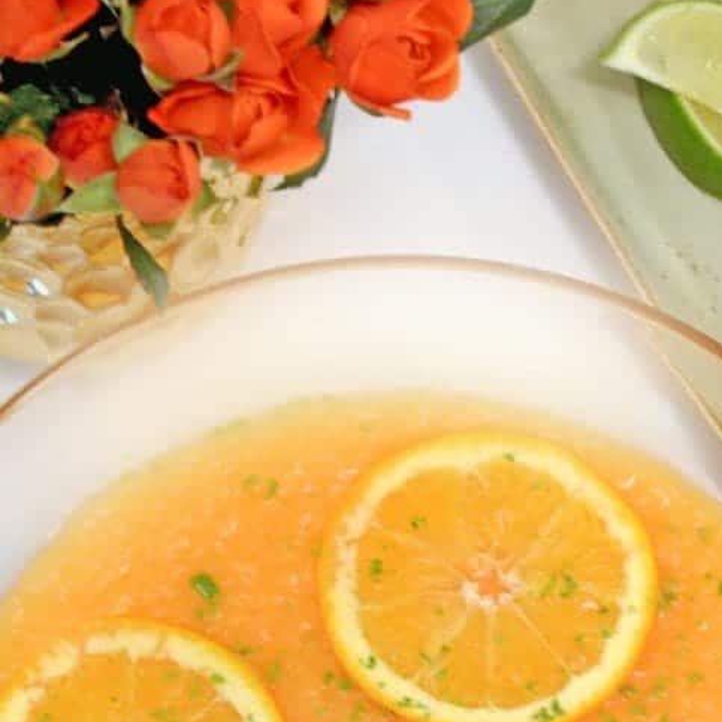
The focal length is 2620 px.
how long is the orange rose at pixel column 256, row 117
A rough figure will do.
Answer: About 4 centimeters
Which sits in front relative to the camera, the orange rose at pixel column 256, row 117 or the lime wedge at pixel column 719, row 62?
Answer: The orange rose
Looking at this photo, what's the depth of the orange slice at pixel column 486, row 586? A rough figure will do.
Answer: About 65 centimeters
